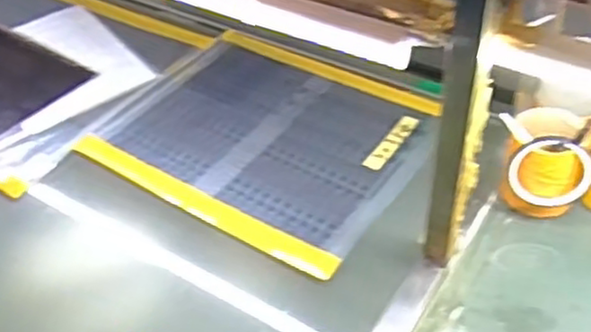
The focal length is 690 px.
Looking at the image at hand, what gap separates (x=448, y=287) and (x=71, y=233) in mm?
458

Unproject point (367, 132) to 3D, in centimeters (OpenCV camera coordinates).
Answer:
(9.8, -4.6, 95.2)

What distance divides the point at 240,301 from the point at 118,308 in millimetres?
138

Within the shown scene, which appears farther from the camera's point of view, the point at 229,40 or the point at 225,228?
the point at 229,40

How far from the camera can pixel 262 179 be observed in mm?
903

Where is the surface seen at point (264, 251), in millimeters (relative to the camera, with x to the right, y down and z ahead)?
(-37, 102, 828)

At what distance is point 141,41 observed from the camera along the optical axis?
1.139 meters

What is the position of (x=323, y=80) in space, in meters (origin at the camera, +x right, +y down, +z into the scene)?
(0.042, -0.128, 1.038)

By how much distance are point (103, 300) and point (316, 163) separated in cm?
31.9

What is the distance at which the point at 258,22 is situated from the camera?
67.9 centimetres

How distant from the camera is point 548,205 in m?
0.803

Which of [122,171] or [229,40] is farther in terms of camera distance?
[229,40]

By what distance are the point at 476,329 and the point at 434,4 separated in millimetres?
349

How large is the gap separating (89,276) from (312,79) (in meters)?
0.436

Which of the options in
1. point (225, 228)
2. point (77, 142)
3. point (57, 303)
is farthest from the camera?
point (77, 142)

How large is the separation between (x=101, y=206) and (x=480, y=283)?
1.569 feet

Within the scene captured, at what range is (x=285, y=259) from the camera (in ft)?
2.675

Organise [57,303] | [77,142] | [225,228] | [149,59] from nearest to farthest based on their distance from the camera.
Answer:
[57,303]
[225,228]
[77,142]
[149,59]

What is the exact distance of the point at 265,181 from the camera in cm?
90.0

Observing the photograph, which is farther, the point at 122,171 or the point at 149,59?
the point at 149,59

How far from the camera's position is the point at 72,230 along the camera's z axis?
0.863 m

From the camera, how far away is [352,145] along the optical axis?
36.91 inches

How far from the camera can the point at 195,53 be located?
1.108 metres
